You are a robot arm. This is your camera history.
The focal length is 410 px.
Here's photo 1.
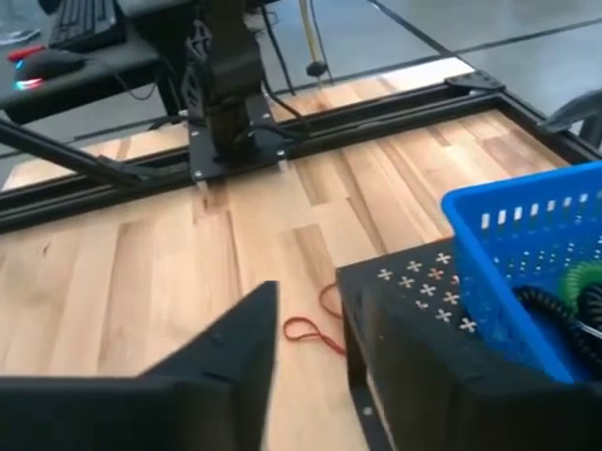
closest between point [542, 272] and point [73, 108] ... point [542, 272]
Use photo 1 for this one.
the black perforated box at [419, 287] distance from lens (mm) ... 205
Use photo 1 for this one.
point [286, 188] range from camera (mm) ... 502
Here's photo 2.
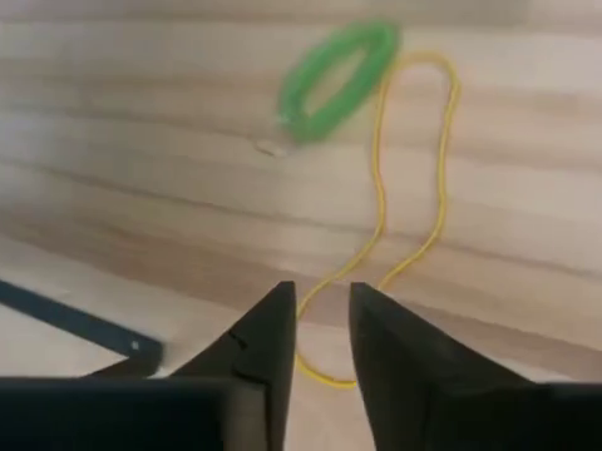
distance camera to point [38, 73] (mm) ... 255
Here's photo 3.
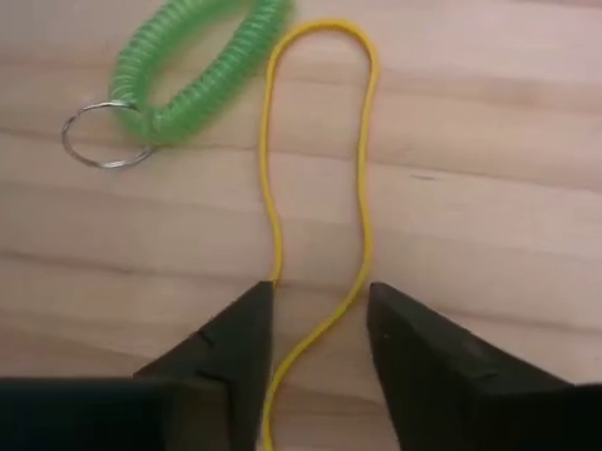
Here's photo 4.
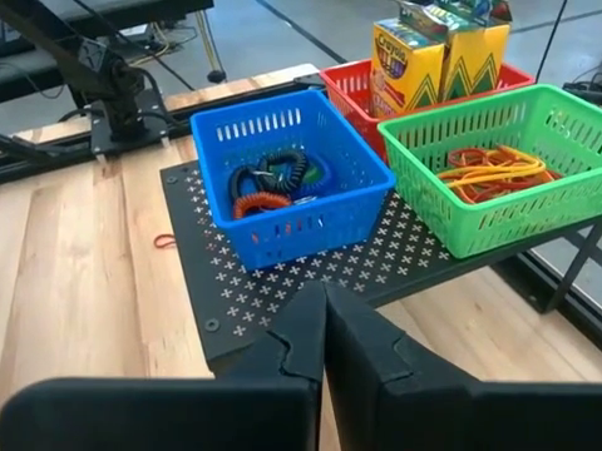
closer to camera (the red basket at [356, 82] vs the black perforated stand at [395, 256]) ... black perforated stand
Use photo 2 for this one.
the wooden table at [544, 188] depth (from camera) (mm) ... 158
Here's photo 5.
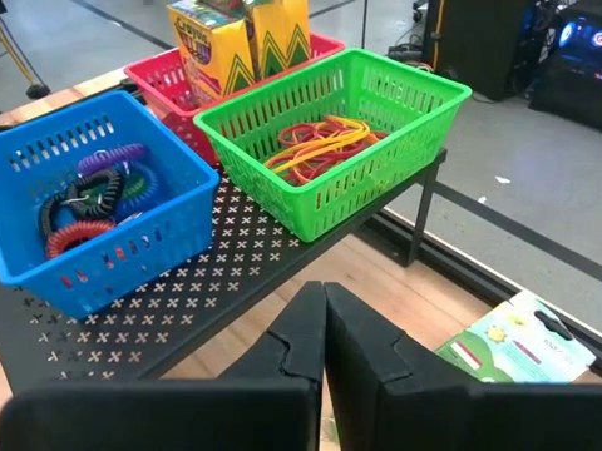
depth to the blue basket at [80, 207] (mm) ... 259
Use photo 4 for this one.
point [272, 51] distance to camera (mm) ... 3339
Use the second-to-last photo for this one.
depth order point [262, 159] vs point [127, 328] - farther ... point [127, 328]
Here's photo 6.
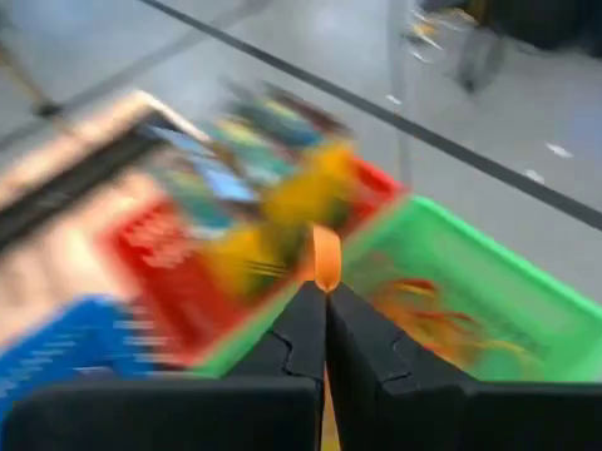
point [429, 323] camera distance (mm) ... 220
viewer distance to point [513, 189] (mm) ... 1491
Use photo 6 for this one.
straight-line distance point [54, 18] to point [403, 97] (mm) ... 3108
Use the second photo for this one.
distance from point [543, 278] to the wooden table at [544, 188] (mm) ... 35
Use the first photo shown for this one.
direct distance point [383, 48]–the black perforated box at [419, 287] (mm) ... 3048
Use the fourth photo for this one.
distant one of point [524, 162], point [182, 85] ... point [182, 85]
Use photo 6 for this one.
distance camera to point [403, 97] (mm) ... 1931
